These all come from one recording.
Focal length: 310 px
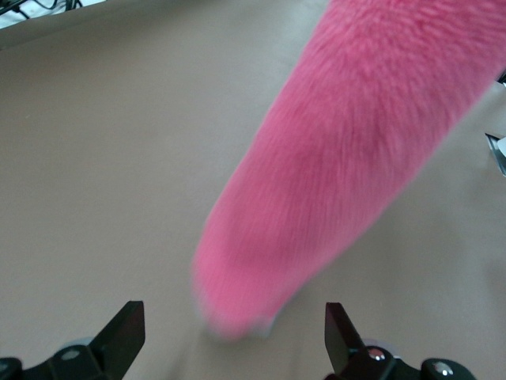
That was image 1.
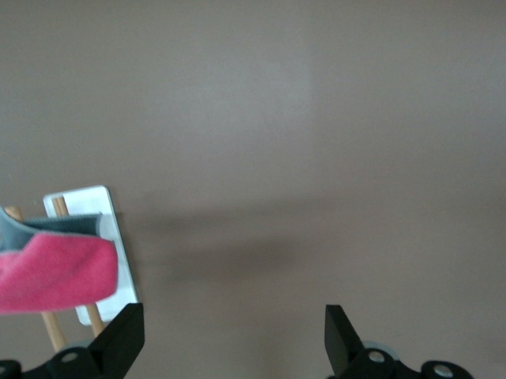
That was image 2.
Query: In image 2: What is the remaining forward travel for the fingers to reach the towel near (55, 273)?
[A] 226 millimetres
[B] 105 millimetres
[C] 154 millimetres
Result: A
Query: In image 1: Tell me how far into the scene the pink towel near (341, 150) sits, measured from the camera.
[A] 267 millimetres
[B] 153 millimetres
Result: B
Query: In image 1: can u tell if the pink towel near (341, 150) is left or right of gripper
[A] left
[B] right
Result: B
